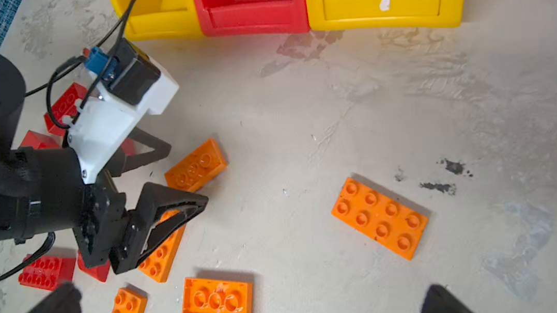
The orange lego at pixel x=368, y=211 narrower than 7.3 centimeters? Yes
Compared to the orange lego at pixel x=368, y=211, does the orange plate at pixel x=217, y=301 lie to the left or the right in this wrist-camera image? Left
To put the orange plate at pixel x=217, y=301 at the orange lego at pixel x=368, y=211, which way in the frame must it move? Answer with up or down. Up
